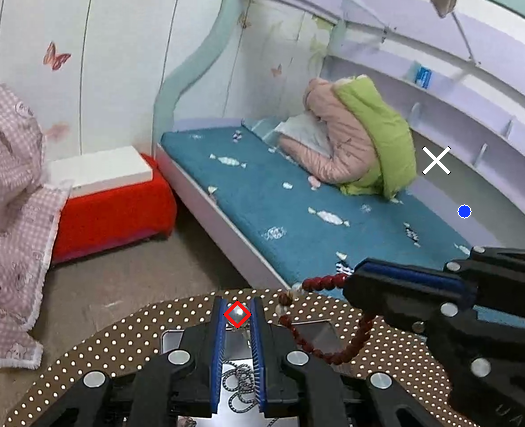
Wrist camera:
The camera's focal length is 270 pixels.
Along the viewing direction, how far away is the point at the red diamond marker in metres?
0.125
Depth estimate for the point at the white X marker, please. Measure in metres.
1.353
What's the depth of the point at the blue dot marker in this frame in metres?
1.281
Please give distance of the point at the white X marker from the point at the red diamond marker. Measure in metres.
1.653
